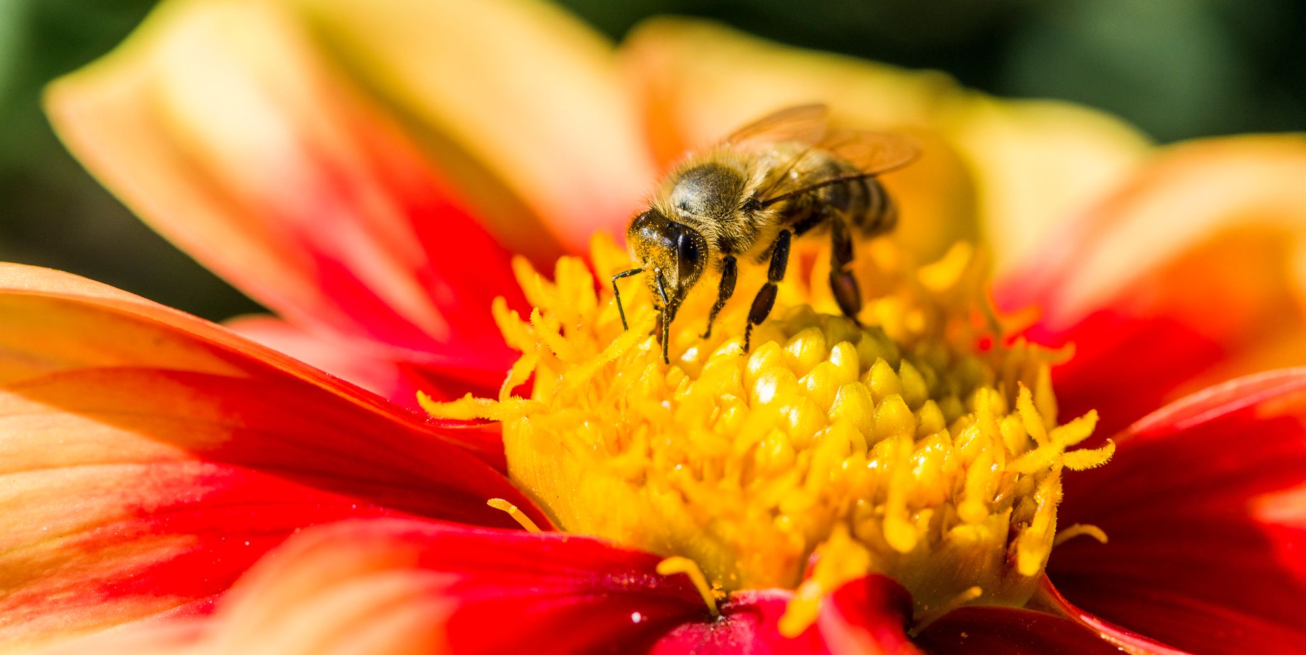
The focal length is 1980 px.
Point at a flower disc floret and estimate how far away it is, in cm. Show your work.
Position in the image: (794, 432)
Opposite edges: (424, 401), (1107, 458)
Span in the image = sqrt((1107 - 424)^2 + (458 - 401)^2) = 685 px
Physical span ≈ 2.7 cm
Distance from the camera = focal length * physical span / span in the image = 1980 * 2.7 / 685 = 7.8 cm
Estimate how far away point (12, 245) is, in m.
0.112
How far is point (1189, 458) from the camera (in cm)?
8.4
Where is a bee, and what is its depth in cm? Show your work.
Position in the image: (764, 211)
Opposite edges: (613, 282), (913, 141)
Span in the image = sqrt((913 - 613)^2 + (282 - 141)^2) = 331 px
Physical span ≈ 1.4 cm
Distance from the camera = focal length * physical span / span in the image = 1980 * 1.4 / 331 = 8.4 cm
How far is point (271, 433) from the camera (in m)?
0.078
